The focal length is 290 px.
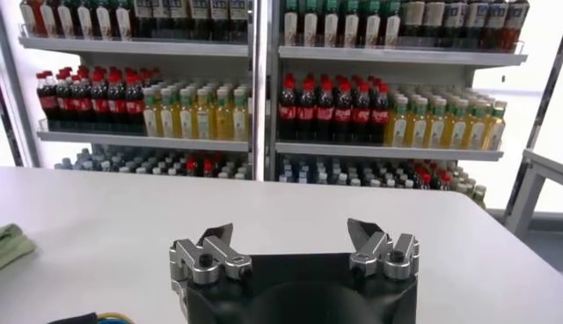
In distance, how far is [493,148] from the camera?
1.131m

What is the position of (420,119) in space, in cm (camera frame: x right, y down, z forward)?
(51.4, -17.5, 110.4)

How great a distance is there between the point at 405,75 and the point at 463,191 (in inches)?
23.11

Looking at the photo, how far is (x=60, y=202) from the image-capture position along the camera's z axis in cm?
53.0

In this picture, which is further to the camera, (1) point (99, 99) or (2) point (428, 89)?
(2) point (428, 89)

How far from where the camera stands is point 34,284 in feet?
1.152

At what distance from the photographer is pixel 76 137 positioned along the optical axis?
3.866 feet

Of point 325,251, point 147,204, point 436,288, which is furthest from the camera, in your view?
point 147,204

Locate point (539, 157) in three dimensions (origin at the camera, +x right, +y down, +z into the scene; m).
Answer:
(0.804, -0.026, 0.912)

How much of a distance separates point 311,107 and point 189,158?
57.0 centimetres

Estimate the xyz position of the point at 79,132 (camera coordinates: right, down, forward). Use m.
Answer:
(-0.839, -0.134, 1.182)

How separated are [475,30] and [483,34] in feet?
0.130

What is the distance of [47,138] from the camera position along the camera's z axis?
119.8 cm

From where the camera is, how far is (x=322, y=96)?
111.1 centimetres

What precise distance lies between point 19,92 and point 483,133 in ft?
8.274

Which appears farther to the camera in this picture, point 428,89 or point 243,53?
point 428,89

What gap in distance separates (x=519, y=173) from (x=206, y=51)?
1238 mm

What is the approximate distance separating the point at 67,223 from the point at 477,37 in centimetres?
131.6

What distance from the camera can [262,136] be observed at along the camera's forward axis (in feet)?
3.355

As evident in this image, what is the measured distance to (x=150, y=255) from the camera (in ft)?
1.335

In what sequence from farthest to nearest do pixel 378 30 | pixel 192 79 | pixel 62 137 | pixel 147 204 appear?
pixel 192 79, pixel 62 137, pixel 378 30, pixel 147 204

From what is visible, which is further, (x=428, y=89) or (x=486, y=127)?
(x=428, y=89)

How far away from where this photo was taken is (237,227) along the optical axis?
0.478 m
